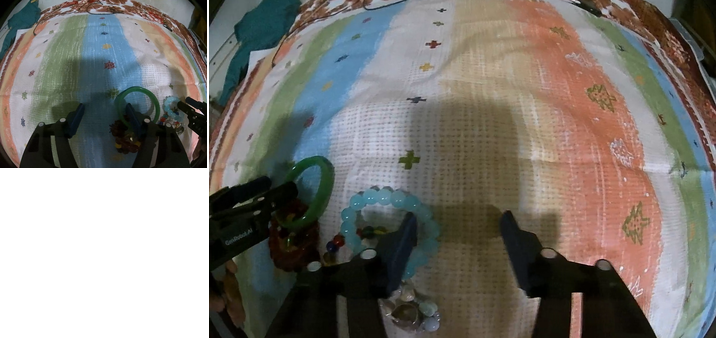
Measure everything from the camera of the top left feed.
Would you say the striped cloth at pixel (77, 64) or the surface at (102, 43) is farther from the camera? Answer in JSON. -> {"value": "surface at (102, 43)"}
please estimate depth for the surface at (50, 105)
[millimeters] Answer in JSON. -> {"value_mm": 109}
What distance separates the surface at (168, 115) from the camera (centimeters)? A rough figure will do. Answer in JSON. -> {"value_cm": 11}
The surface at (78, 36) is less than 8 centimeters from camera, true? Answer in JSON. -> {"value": false}
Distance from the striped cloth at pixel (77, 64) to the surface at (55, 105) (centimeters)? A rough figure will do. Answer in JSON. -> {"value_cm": 9}
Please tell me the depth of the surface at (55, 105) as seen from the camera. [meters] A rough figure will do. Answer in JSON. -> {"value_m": 0.11}
